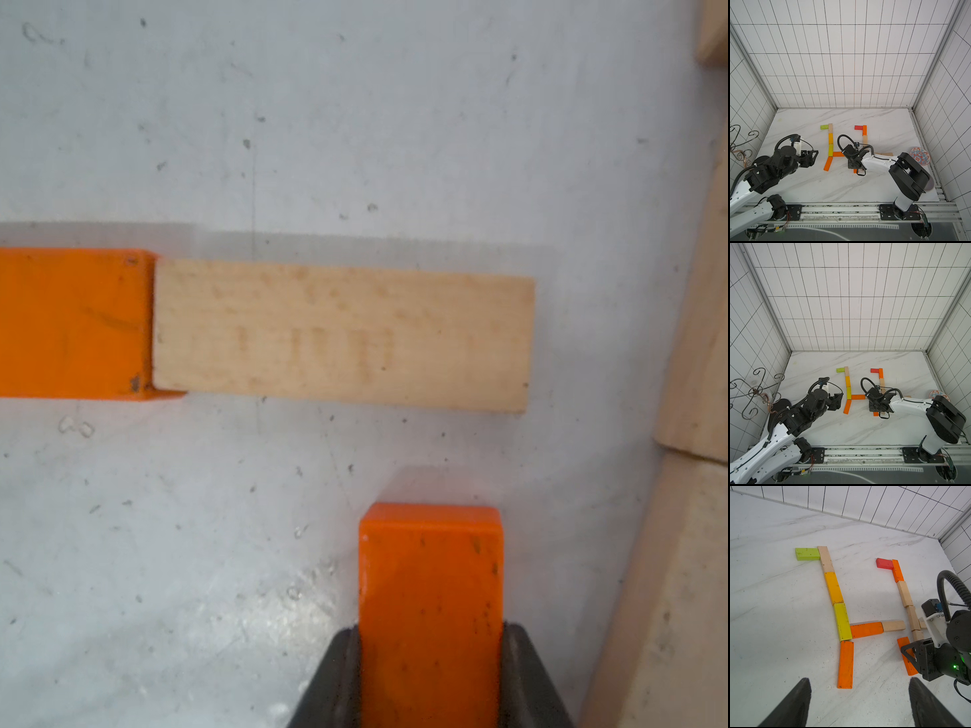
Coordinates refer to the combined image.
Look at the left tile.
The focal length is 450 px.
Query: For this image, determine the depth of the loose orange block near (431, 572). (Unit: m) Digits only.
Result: 0.085
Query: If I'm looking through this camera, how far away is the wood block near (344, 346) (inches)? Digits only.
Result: 3.5
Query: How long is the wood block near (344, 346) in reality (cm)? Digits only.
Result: 7.6
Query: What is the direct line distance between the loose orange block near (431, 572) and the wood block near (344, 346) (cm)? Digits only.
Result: 4.4
